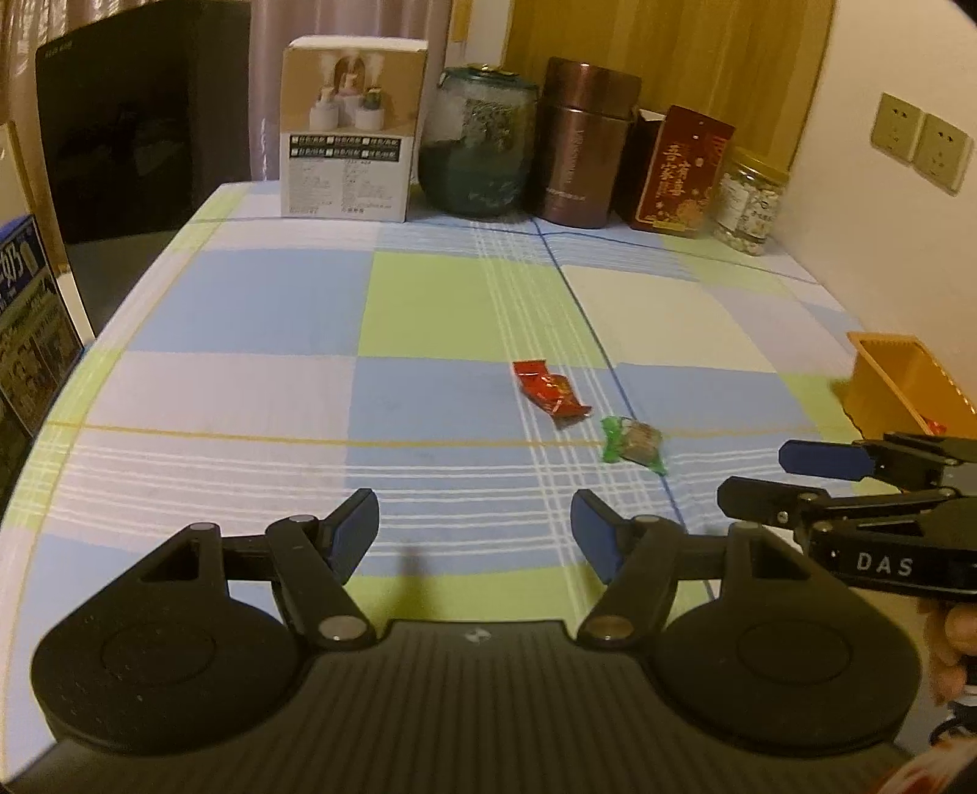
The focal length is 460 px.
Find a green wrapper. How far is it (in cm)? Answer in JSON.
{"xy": [635, 442], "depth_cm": 25.3}
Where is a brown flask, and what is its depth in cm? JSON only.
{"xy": [588, 103], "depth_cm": 41.1}
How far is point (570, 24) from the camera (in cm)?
41.5
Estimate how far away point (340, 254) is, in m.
0.383
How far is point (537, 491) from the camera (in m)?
0.233
